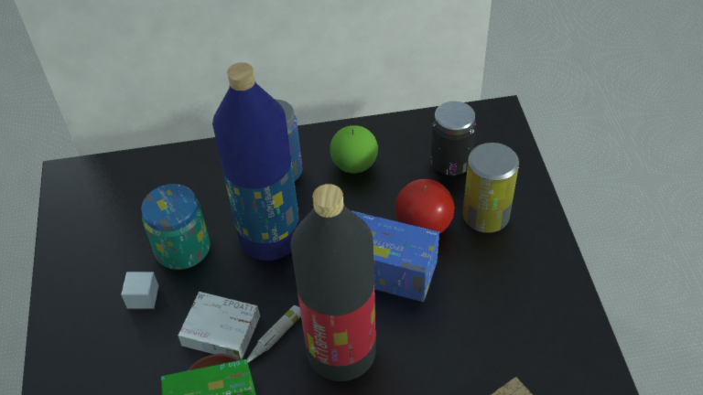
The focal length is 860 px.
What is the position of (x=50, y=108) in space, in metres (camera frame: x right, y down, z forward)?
(-0.852, -0.253, 2.439)

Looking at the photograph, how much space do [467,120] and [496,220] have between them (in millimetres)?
146

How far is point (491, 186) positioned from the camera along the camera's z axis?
1.121 metres

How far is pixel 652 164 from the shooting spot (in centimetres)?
223.2

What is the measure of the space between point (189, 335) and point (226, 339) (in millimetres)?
49

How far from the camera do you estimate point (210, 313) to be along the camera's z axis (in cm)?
110.4

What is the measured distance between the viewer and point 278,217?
44.15 inches

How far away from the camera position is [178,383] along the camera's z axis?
33.89 inches

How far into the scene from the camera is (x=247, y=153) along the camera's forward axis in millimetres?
1014

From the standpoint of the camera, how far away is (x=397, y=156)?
129.8cm

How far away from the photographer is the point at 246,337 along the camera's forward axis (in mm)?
1091

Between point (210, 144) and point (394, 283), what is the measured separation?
1.289 ft

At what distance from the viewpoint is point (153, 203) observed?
1.127 meters

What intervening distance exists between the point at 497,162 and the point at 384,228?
0.559ft

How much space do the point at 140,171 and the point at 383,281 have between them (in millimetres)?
424

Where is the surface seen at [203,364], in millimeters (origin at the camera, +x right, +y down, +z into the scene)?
(-183, 207, 1068)

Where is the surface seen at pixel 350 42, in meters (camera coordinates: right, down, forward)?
(-0.002, -0.271, 1.498)
